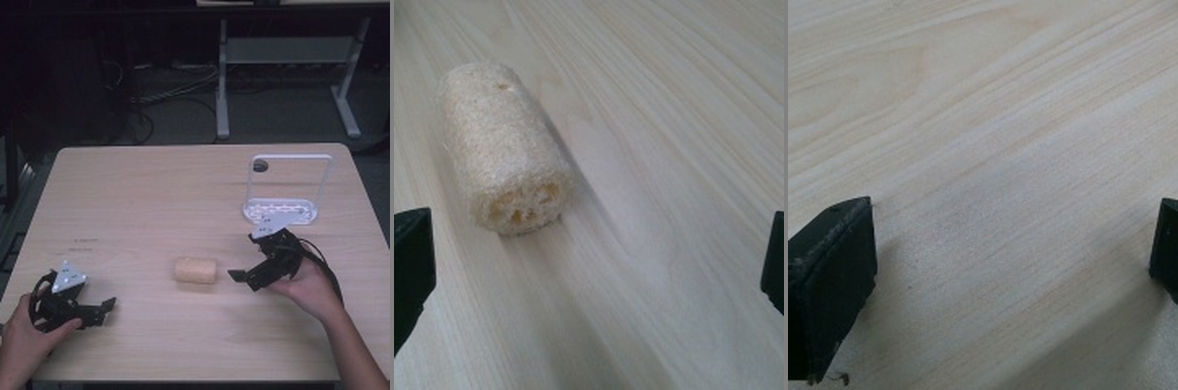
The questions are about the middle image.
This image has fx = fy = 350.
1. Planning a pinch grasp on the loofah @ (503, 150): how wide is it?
4.5 centimeters
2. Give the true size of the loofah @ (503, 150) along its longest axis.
8.9 centimeters
